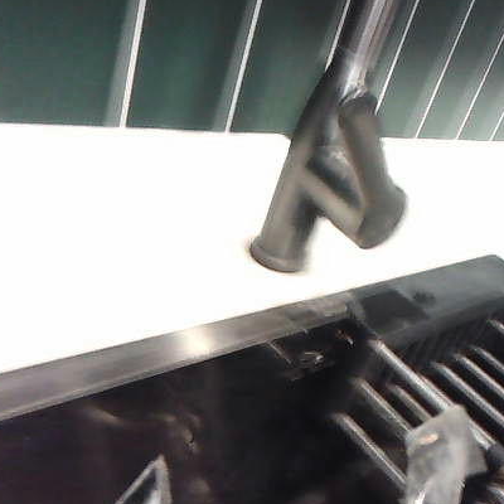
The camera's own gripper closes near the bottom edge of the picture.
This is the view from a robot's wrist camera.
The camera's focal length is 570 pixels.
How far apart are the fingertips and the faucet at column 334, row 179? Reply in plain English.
The faucet at column 334, row 179 is located 9.9 inches from the end effector's fingertips.
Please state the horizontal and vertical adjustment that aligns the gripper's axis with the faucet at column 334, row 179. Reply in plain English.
The alignment correction needed for the faucet at column 334, row 179 in the tool frame is 0.2 inches right and 1.4 inches down.
